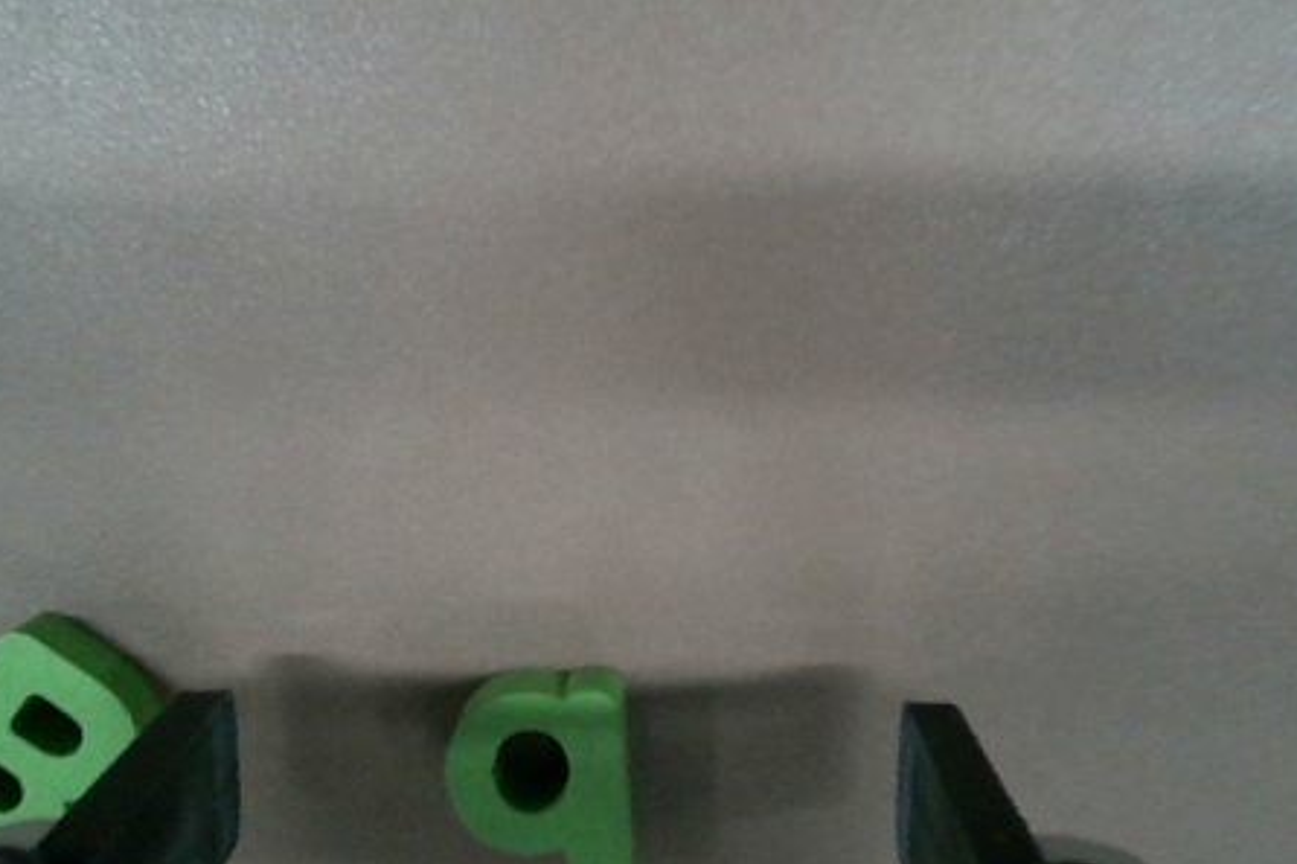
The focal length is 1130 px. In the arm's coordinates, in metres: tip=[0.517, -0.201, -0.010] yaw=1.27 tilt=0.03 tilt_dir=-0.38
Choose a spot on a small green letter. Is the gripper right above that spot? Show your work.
Small green letter: pixel (536, 769)
Spot straight below the gripper: (569, 755)
Gap right in the picture: about -0.004 m
Gap up in the picture: about 0.001 m
Picture right, in the arm's axes = (cos(yaw), sin(yaw)) = (cos(1.27), sin(1.27)) = (0.296, 0.955)
Picture up, in the arm's axes = (-sin(yaw), cos(yaw)) = (-0.955, 0.296)
Move = gap right * picture right + gap up * picture up = -0.004 * (0.296, 0.955) + 0.001 * (-0.955, 0.296) = (-0.002, -0.004) m
Target = tip + move = (0.517, -0.201) + (-0.002, -0.004) = (0.515, -0.205) m
Length of the move = sqrt((-0.002)^2 + (-0.004)^2) = 0.004 m
Lined up (within 0.02 m)? 0.004 < 0.02, so yes
